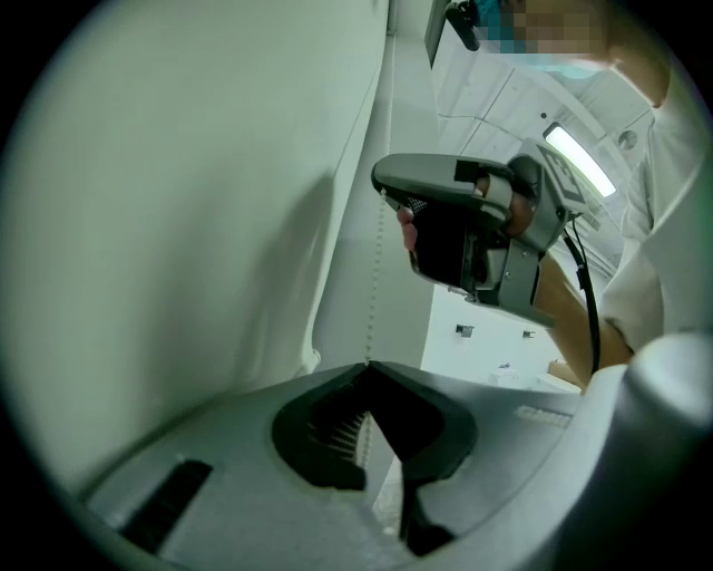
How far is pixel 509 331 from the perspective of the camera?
5.230ft

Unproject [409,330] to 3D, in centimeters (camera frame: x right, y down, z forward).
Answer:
(6.5, 6.1, 21.0)

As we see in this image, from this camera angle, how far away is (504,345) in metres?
1.57

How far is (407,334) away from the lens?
20.9cm

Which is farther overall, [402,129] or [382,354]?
[402,129]

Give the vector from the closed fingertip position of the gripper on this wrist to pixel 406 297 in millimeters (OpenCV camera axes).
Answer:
(53, -36, 105)

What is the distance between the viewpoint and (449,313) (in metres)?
1.67

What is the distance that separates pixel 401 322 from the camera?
0.21 metres

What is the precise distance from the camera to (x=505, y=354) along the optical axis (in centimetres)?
155.8

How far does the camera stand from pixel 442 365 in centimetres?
159.2

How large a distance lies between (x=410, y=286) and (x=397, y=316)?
0.04 m

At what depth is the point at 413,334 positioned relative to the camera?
0.21 metres

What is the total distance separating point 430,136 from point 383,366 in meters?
0.38

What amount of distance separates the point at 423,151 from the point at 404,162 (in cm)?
21.7

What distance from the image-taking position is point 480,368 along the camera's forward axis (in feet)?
5.11

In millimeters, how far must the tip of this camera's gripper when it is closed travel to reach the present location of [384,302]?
111

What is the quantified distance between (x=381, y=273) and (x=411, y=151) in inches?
8.94

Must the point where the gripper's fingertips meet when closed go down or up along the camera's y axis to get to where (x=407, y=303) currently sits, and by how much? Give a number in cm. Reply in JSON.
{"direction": "up", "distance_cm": 2.7}

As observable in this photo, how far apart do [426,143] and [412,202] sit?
9.60 inches

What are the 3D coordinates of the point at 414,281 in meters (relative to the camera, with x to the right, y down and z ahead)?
(0.074, -0.003, 0.217)

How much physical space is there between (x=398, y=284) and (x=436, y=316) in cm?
167.1

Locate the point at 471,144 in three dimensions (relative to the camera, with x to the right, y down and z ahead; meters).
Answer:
(1.103, -1.376, 1.179)
